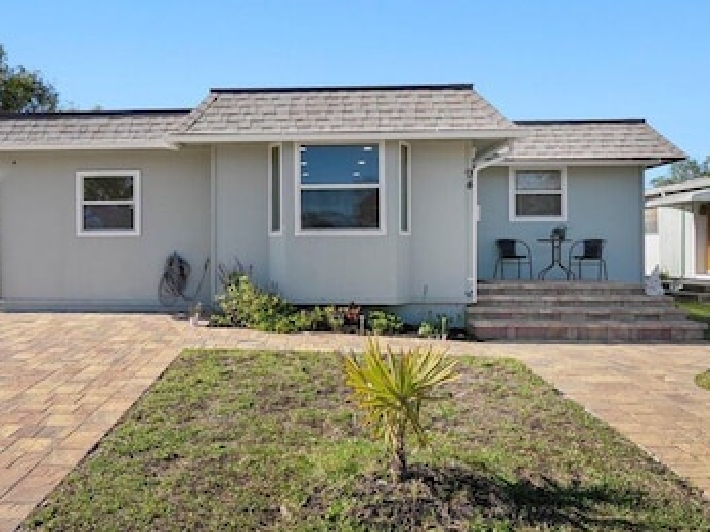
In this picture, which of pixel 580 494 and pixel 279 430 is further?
pixel 279 430

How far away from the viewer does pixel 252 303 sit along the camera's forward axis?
9704 mm

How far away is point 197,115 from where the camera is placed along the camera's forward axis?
33.5 feet

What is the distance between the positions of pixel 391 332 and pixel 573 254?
219 inches

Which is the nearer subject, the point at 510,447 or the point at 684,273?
the point at 510,447

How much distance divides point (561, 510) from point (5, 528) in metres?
2.89

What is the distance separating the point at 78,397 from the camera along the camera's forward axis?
5.46 meters

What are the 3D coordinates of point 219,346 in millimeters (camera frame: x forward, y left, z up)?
(7955, 1761, -1044)

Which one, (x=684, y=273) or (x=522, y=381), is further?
(x=684, y=273)

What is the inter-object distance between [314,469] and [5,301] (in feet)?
31.1

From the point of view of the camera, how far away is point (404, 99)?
1062 cm

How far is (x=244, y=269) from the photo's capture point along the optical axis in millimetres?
10474

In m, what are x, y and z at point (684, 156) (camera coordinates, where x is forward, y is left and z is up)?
(13.47, -6.53, 2.21)

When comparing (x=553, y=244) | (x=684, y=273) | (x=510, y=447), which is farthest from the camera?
(x=684, y=273)

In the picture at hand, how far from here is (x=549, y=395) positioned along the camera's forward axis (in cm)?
605

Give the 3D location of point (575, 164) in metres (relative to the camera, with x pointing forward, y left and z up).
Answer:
(13.39, -4.43, 2.07)

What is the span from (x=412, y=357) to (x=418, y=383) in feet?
0.76

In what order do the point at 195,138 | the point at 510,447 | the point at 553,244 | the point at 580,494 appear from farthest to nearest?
the point at 553,244
the point at 195,138
the point at 510,447
the point at 580,494

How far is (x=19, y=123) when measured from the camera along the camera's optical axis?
36.3 feet

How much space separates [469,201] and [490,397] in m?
5.11

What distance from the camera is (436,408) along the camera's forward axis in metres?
5.54

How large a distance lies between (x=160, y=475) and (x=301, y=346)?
4467mm

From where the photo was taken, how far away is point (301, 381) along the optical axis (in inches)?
245
